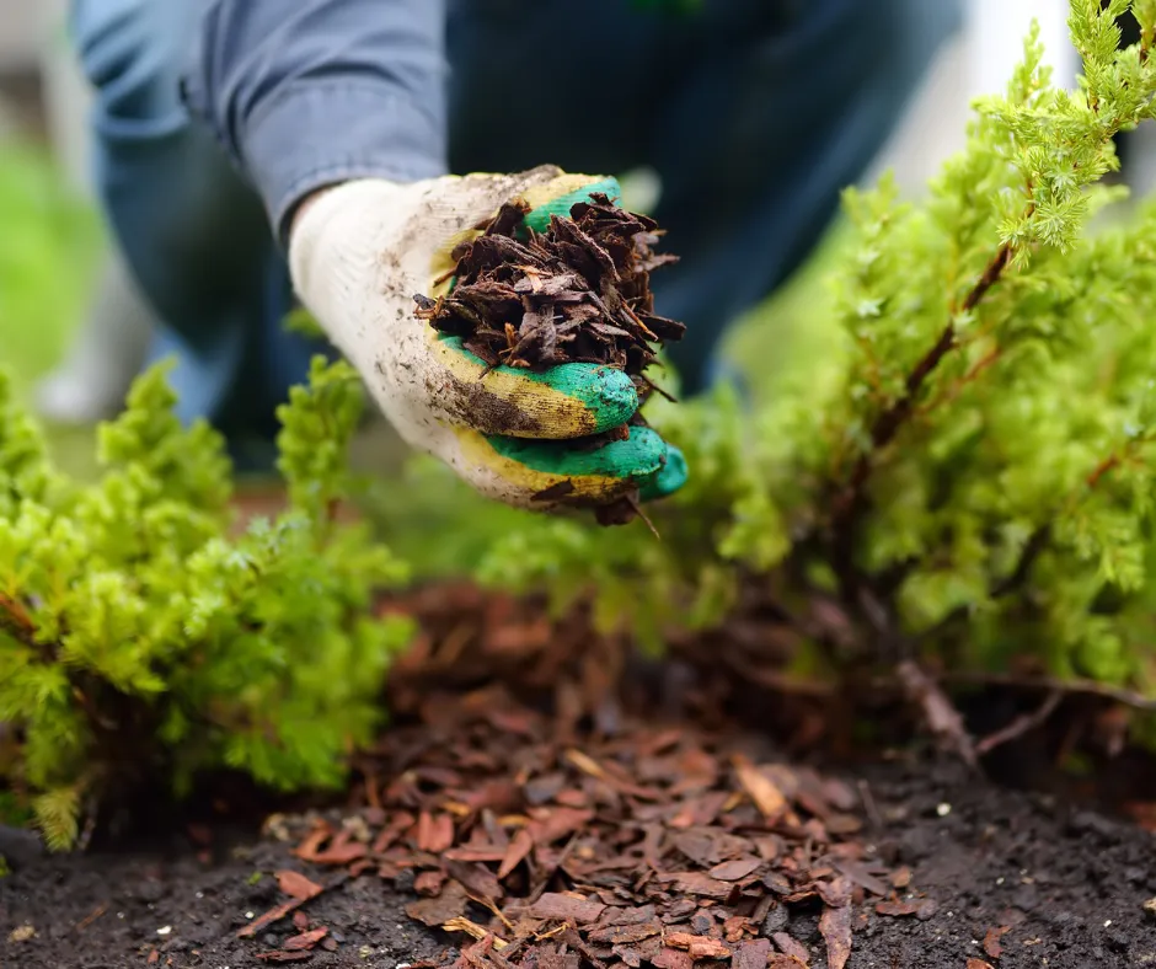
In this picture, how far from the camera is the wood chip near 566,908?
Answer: About 0.570 metres.
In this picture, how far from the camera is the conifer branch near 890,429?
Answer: About 0.647 metres.
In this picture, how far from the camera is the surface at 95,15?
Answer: About 0.818 metres.
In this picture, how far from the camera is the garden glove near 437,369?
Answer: About 0.543 metres.
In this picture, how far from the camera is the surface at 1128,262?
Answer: About 0.617 metres.
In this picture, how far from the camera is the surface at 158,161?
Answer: About 0.857 metres.
